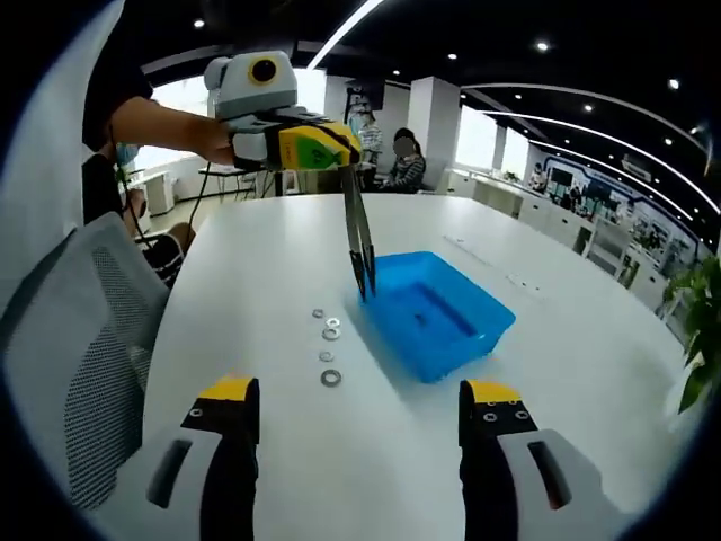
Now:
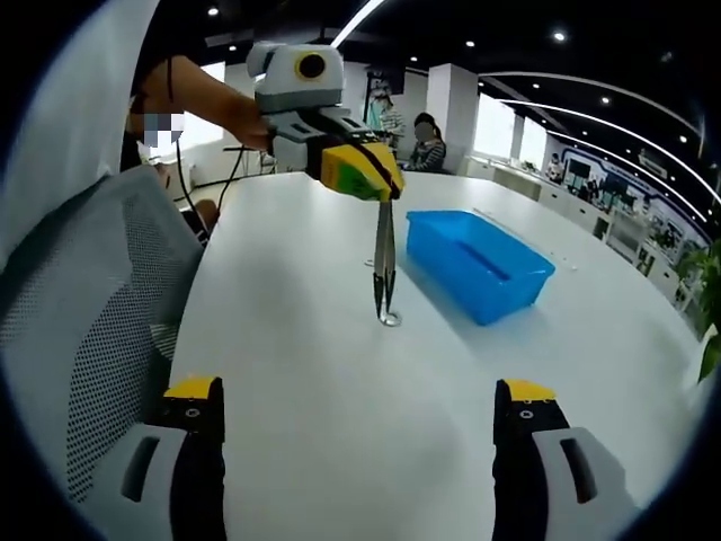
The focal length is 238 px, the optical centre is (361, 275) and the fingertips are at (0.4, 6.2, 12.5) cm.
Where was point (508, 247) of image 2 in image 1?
[468, 292]
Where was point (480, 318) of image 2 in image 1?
[427, 377]
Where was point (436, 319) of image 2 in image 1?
[381, 379]
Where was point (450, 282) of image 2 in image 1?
[399, 338]
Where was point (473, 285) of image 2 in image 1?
[418, 347]
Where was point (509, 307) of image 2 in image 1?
[462, 359]
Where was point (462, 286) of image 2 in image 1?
[409, 345]
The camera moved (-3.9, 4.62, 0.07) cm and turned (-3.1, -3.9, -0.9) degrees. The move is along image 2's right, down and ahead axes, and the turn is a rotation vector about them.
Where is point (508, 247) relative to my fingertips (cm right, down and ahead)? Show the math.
Same point in image 1: (468, 292)
Lens distortion: too large to triangulate
Depth by eye ~ 27.1 cm
Right of the camera ~ 19.5 cm
Down from the camera ~ -3.7 cm
From the fingertips = (right, down, depth) - fingertips = (19.5, -3.7, 27.1) - (0.4, 6.2, 12.5) = (19.1, -9.9, 14.6) cm
Between the fingers? no
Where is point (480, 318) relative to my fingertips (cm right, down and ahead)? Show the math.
Same point in image 1: (427, 377)
Lens distortion: too large to triangulate
Depth by eye ~ 20.2 cm
Right of the camera ~ 11.2 cm
Down from the camera ~ 4.0 cm
From the fingertips = (right, down, depth) - fingertips = (11.2, 4.0, 20.2) - (0.4, 6.2, 12.5) = (10.8, -2.2, 7.7) cm
Between the fingers? no
